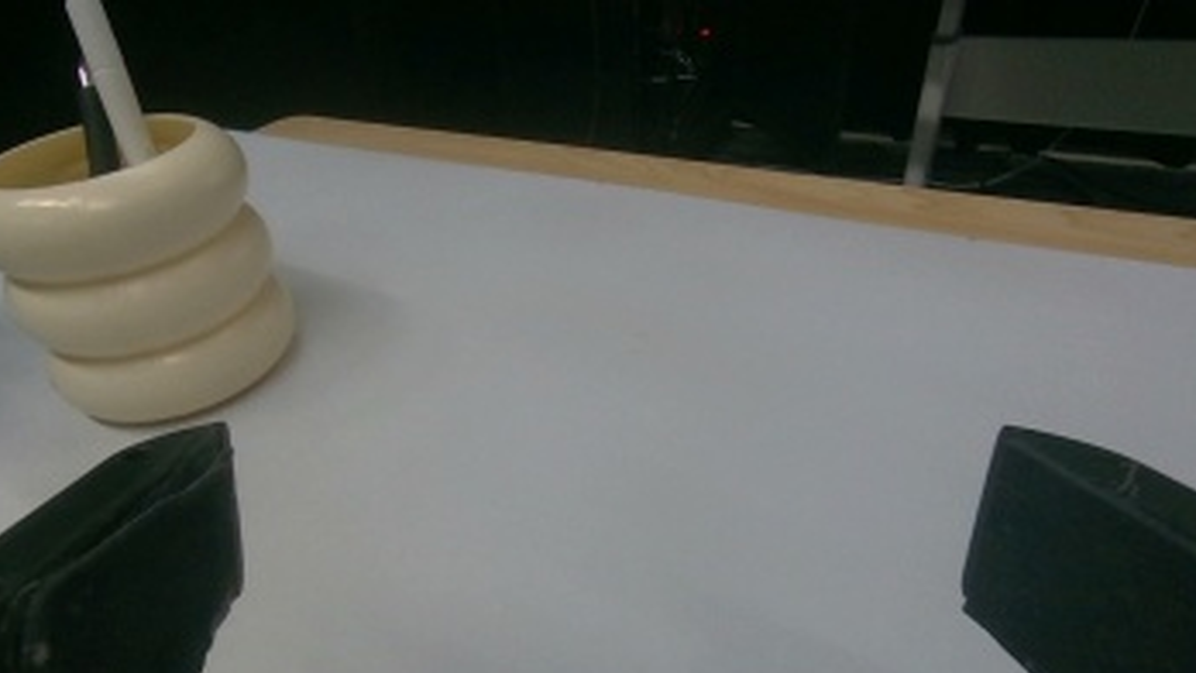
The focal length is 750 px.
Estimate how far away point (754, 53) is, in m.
1.79
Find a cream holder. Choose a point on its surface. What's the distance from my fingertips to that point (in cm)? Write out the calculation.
Where the fingertips would meet: at (584, 455), depth ≈ 11.2 cm
Cream holder: at (128, 248), depth ≈ 25.7 cm
Ahead = object depth - fingertip depth = 25.7 - 11.2 = 14.5 cm
Right of the fingertips ≈ -14.6 cm
Down from the fingertips ≈ -6.3 cm
Distance = √(ahead² + right² + down²) = √(14.5² + (-14.6)² + (-6.3)²) = 21.5 cm
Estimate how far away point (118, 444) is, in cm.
29.9
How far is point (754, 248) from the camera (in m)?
0.37
